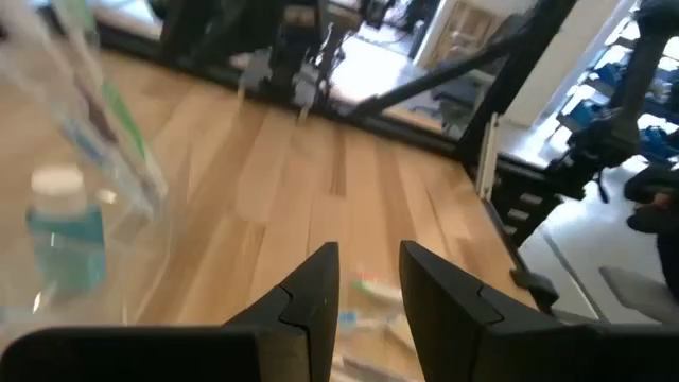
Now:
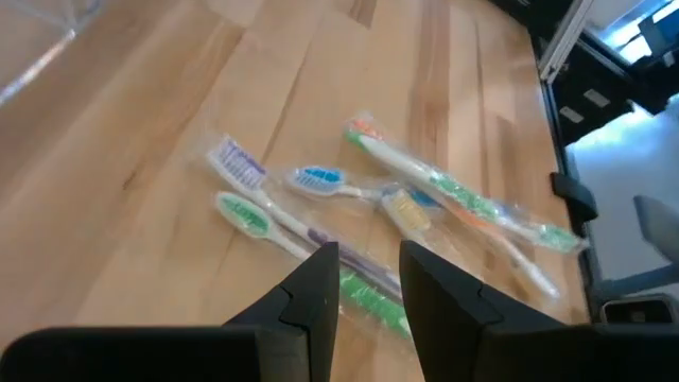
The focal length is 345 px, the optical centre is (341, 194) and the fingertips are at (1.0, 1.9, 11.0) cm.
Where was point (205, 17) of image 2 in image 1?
[239, 224]
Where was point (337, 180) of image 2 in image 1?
[354, 319]
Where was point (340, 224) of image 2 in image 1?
[363, 351]
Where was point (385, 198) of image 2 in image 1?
[390, 323]
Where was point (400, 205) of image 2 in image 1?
[401, 325]
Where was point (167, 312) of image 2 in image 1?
out of view
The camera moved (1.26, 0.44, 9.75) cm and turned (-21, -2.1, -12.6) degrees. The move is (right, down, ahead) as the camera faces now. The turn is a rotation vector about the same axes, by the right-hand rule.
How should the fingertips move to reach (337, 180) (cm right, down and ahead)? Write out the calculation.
Same point in image 1: (354, 319)
Lens distortion: small
Without the rotation = (354, 319) rotated by (21, 2.1, 12.6) degrees = (353, 190)
Shift in x = 353 − 337 = 16 px
Pixels from centre = 353 − 341 = 12 px
Depth = (focal length × move right − pixels from centre × move ahead) / shift = (345 × 1.26 − 12 × 9.75) / 16 = (434.7 − 117) / 16 = 317.7 / 16 = 19.9 cm
Right of the camera = (x − centre x) × depth / focal length = (337 − 341) × 19.9 / 345 = -0.2 cm
Down from the camera = (y − centre y) × depth / focal length = (180 − 194) × 19.9 / 345 = -0.8 cm
Offset = (right, down, depth) − fingertips = (-0.2, -0.8, 19.9) − (1.0, 1.9, 11.0) = (-1.2, -2.7, 8.9) cm
Between the fingers? no
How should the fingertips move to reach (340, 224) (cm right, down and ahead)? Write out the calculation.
Same point in image 1: (363, 351)
Lens distortion: small
Without the rotation = (363, 351) rotated by (21, 2.1, 12.6) degrees = (355, 218)
Shift in x = 355 − 340 = 15 px
Pixels from centre = 355 − 341 = 14 px
Depth = (focal length × move right − pixels from centre × move ahead) / shift = (345 × 1.26 − 14 × 9.75) / 15 = (434.7 − 136.5) / 15 = 298.2 / 15 = 19.9 cm
Right of the camera = (x − centre x) × depth / focal length = (340 − 341) × 19.9 / 345 = -0.1 cm
Down from the camera = (y − centre y) × depth / focal length = (224 − 194) × 19.9 / 345 = 1.7 cm
Offset = (right, down, depth) − fingertips = (-0.1, 1.7, 19.9) − (1.0, 1.9, 11.0) = (-1.1, -0.2, 8.9) cm
Between the fingers? no
